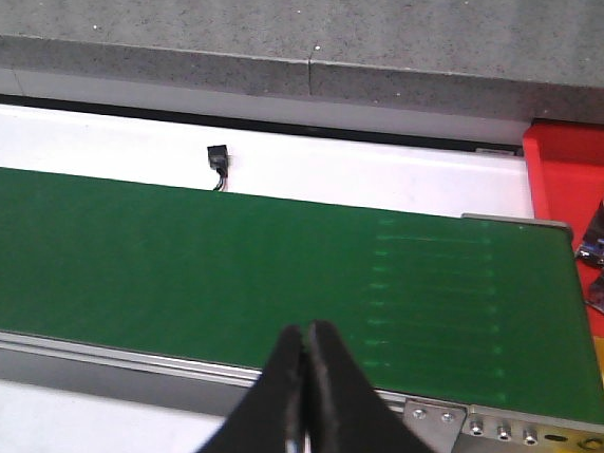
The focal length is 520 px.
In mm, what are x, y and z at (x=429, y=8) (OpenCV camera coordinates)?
(141, -240, 576)

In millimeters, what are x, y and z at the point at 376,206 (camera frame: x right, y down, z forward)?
(72, -19, 499)

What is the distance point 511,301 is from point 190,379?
209 mm

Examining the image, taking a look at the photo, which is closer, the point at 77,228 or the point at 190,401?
the point at 190,401

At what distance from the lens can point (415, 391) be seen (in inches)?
11.62

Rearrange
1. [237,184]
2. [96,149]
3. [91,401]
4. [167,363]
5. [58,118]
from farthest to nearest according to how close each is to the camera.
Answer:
[58,118], [96,149], [237,184], [91,401], [167,363]

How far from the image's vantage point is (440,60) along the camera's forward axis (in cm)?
49.9

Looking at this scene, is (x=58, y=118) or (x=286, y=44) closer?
(x=286, y=44)

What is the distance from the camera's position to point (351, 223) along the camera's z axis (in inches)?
15.27

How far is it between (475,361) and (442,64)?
0.30 metres

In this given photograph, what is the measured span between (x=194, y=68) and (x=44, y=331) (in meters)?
0.31

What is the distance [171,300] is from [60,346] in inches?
2.81

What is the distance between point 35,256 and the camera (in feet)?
1.23

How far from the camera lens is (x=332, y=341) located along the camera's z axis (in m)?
0.10

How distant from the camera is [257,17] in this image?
1.873ft

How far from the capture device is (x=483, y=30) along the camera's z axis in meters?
0.54

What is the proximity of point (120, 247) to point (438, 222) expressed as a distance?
23.3 centimetres

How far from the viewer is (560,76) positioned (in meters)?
0.47

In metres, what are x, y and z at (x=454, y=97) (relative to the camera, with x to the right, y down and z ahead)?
(0.146, -0.124, 0.499)

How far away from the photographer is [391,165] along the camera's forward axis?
0.54m

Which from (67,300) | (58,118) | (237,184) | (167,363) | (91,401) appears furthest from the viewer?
(58,118)

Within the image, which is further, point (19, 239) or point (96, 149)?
point (96, 149)

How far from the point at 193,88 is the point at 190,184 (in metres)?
0.11
